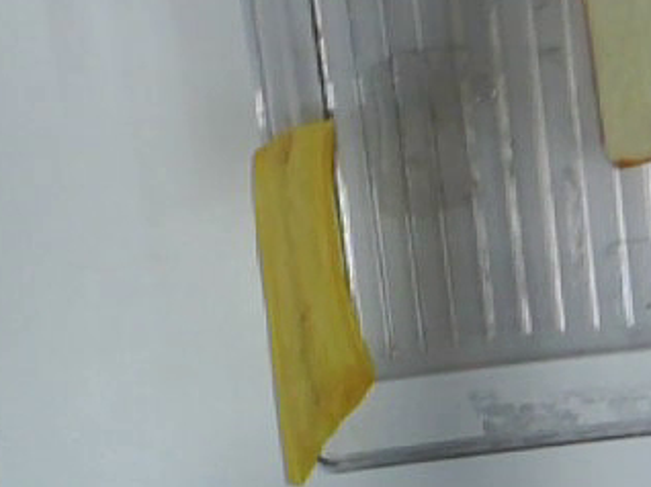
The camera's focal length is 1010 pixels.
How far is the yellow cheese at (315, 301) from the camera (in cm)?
28.1
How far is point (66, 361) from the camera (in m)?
0.319
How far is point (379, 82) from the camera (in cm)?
31.5
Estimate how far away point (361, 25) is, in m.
0.313
